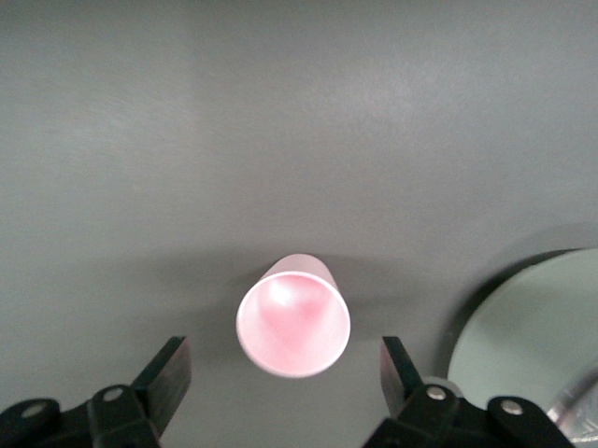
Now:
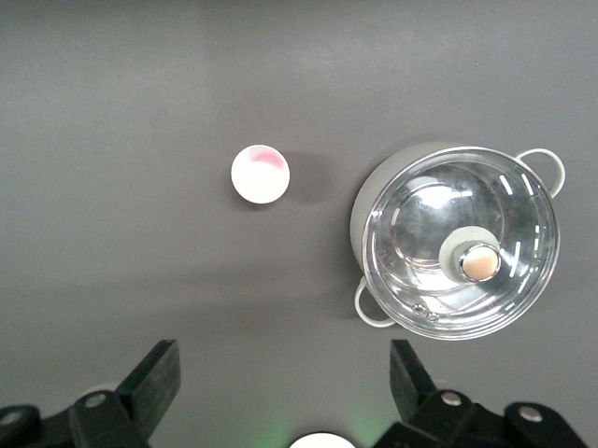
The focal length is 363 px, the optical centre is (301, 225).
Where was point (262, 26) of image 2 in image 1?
[292, 43]
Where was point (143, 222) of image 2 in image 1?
[94, 364]
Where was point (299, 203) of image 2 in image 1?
[353, 337]
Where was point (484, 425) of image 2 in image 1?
on the gripper
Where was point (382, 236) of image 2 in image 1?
hidden
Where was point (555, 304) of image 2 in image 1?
out of view
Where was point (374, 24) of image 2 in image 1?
[492, 36]
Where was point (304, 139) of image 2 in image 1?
[363, 233]
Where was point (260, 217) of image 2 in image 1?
hidden
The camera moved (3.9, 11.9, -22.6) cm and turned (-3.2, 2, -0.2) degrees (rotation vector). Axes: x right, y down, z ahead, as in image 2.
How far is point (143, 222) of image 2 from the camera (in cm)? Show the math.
Match in image 1: (94, 364)
Lens distortion: small
Corrected for the turn = (94, 364) rotated by (3.2, -2, 0.2) degrees = (81, 343)
Shift in y = 343 − 222 = 121 px
Pixels from centre = 343 − 225 = 118 px
Depth = (focal length × move down − pixels from centre × move ahead) / shift = (363 × 11.9 − 118 × (-22.6)) / 121 = (4319.7 − (-2666.8)) / 121 = 6986.5 / 121 = 57.7 cm
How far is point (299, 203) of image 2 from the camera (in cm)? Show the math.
Match in image 1: (353, 337)
Lens distortion: small
Corrected for the turn = (353, 337) rotated by (3.2, -2, 0.2) degrees = (339, 315)
Shift in y = 315 − 203 = 112 px
Pixels from centre = 315 − 225 = 90 px
Depth = (focal length × move down − pixels from centre × move ahead) / shift = (363 × 11.9 − 90 × (-22.6)) / 112 = (4319.7 − (-2034)) / 112 = 6353.7 / 112 = 56.7 cm
